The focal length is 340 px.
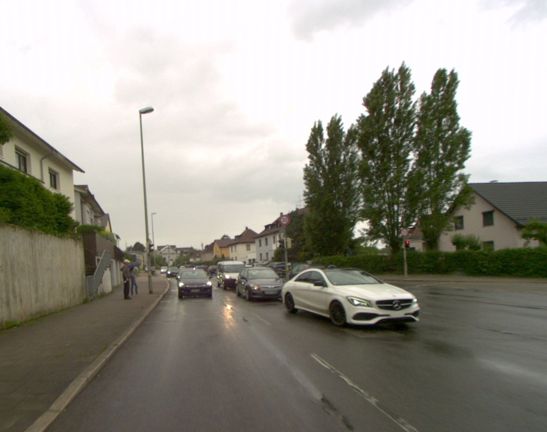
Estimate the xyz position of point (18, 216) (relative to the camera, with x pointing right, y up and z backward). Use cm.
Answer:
(-769, 11, -892)

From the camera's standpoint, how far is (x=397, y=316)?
25.6ft

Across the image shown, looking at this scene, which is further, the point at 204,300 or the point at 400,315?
the point at 204,300

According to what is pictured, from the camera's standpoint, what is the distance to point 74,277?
1187cm

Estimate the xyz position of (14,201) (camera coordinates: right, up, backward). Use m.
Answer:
(-7.72, 0.55, -8.88)

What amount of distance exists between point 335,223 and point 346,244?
2479 mm

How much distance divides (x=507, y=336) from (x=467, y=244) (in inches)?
937

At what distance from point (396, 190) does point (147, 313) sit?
2363 centimetres

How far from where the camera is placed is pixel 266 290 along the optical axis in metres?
13.8

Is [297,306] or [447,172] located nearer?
[297,306]

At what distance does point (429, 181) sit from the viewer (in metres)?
28.5

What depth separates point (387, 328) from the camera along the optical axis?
25.2ft

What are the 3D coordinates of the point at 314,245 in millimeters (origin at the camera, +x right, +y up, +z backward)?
(3809, -3263, -36717)

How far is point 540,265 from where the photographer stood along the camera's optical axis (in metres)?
26.8

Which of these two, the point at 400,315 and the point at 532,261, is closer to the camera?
the point at 400,315

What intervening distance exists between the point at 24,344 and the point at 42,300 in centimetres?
358

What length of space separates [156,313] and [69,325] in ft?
11.1

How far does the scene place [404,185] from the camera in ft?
98.2

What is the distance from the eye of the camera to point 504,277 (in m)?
26.1

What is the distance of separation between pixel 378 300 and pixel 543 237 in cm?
2769

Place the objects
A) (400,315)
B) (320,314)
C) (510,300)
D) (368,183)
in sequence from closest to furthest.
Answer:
(400,315) < (320,314) < (510,300) < (368,183)

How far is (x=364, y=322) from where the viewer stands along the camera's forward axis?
25.2 ft

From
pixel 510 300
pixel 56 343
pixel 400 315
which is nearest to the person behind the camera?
pixel 56 343
